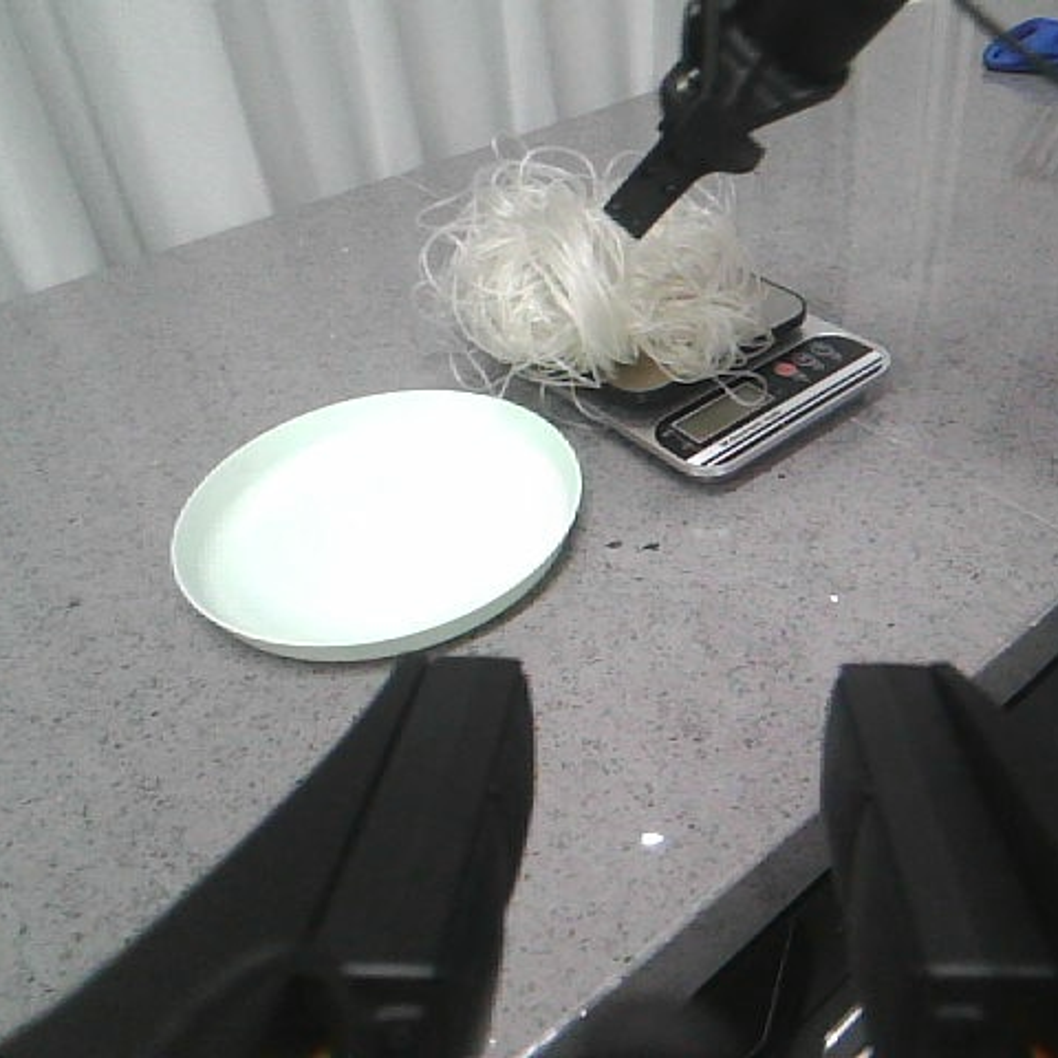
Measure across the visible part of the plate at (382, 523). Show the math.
True span ≈ 17.9 cm
Edges: (175, 576), (579, 475)
Apparent span = sqrt((579 - 175)^2 + (576 - 475)^2) = 416 px
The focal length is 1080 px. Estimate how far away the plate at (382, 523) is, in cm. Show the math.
Distance = focal length * true span / apparent span = 1080 * 17.9 / 416 = 46.5 cm
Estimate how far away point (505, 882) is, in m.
0.099
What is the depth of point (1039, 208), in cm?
77.0
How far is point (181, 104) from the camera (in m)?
0.752
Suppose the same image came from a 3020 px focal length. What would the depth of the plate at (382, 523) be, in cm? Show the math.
Distance = focal length * true span / apparent span = 3020 * 17.9 / 416 = 129.9 cm
